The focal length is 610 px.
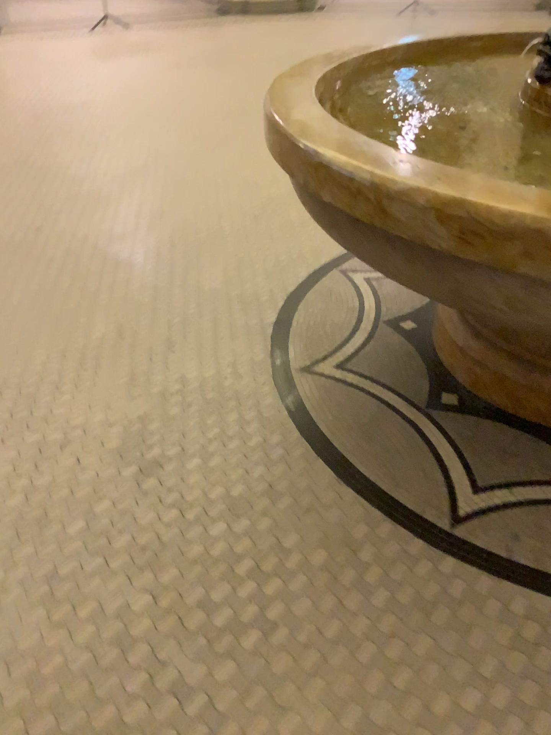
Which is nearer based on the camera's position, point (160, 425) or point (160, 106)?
point (160, 425)

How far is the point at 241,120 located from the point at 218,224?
1.92 m

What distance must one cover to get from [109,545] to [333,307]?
120 centimetres

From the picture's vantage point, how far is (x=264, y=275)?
2.47 meters

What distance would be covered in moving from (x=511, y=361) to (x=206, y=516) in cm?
94

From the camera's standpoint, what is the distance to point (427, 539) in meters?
1.39

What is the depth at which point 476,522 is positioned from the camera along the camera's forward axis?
143cm

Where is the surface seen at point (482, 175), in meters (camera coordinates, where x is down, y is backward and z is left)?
(-0.34, -1.12, -0.38)

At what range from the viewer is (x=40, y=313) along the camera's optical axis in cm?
228

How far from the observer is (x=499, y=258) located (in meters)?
0.95

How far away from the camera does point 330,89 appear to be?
1.83 metres

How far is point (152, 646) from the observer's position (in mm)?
1212

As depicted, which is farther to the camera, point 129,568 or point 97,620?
point 129,568

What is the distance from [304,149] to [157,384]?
932 mm

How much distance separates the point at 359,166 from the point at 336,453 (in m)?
0.80

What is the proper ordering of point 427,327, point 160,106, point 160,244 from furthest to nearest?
point 160,106
point 160,244
point 427,327

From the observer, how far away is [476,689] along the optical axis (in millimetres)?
1123

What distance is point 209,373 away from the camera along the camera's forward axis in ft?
6.36

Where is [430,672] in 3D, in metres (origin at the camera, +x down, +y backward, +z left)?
(0.59, -1.15, -0.30)

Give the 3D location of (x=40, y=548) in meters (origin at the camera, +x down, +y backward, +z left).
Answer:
(0.44, -1.41, 0.55)

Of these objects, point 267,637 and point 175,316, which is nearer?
point 267,637

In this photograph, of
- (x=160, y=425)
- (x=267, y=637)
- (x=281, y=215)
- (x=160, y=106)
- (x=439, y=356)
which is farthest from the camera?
(x=160, y=106)

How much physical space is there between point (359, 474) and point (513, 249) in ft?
2.64
